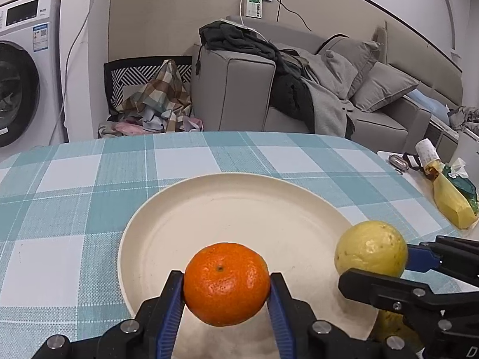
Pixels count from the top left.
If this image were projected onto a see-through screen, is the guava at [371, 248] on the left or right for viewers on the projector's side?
right

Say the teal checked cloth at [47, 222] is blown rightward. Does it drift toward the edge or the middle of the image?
the middle

